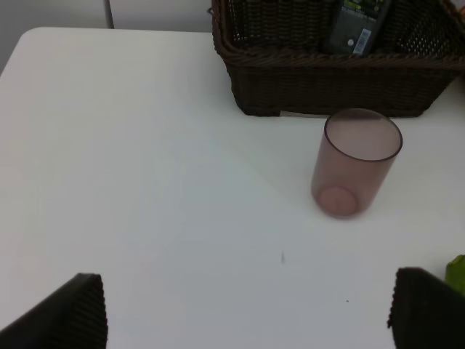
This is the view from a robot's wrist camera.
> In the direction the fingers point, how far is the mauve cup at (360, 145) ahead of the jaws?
29.9 cm.
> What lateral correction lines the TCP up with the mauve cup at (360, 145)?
Right 11.7 cm.
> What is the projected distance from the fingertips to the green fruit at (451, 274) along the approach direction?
22.3 cm.
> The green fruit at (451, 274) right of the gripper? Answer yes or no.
Yes.
